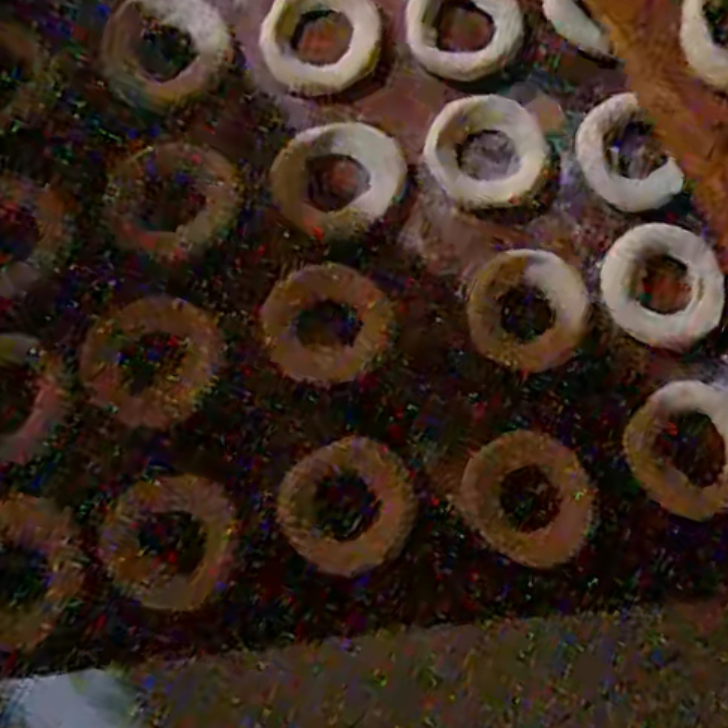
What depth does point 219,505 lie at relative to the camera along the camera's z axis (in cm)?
54.4

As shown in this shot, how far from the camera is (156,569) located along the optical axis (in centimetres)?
51.7

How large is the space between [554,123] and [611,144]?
0.040 meters

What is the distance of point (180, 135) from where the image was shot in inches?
23.14

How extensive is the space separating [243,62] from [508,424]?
291 mm

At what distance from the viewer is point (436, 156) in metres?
0.600

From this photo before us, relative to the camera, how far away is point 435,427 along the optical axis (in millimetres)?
573

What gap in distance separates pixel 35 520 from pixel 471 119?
0.360m

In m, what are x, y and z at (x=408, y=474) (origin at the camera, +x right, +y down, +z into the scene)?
(0.027, 0.067, 0.564)

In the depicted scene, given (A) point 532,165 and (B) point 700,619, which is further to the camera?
(A) point 532,165

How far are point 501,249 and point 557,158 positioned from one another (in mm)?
76

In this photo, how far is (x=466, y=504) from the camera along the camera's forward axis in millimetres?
556

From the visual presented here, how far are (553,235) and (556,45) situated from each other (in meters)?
0.131

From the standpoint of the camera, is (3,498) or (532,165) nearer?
(3,498)

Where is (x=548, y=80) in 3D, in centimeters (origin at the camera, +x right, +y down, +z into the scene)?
(12.4, -19.0, 60.0)

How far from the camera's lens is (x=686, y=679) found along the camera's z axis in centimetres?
50.1

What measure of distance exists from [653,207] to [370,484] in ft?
0.837

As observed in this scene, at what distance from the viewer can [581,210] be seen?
0.592 m

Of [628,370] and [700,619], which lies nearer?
[700,619]

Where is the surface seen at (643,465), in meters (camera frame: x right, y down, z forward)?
(0.172, 0.062, 0.559)

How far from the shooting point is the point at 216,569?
1.715 feet
